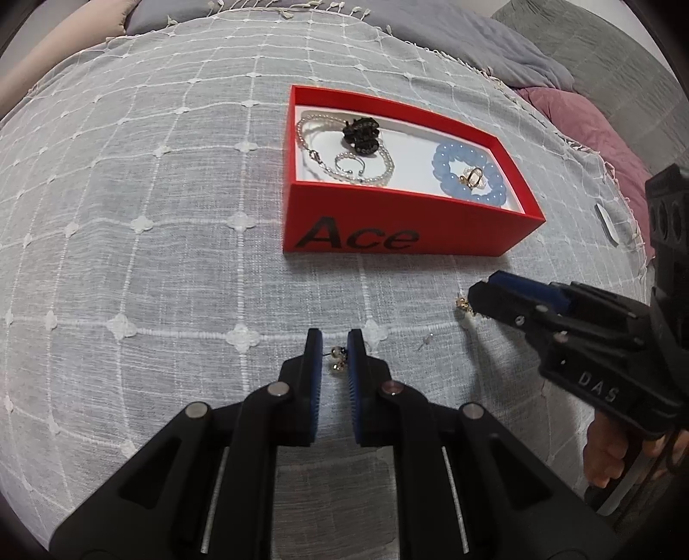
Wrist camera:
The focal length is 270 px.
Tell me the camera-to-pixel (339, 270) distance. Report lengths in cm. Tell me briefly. Pixel (339, 270) sits about 15.4 cm away.
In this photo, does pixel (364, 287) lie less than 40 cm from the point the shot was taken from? yes
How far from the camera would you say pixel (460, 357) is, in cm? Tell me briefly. Roughly 14.7 cm from the viewpoint.
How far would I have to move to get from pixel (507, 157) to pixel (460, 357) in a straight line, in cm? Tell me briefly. approx 16.4 cm
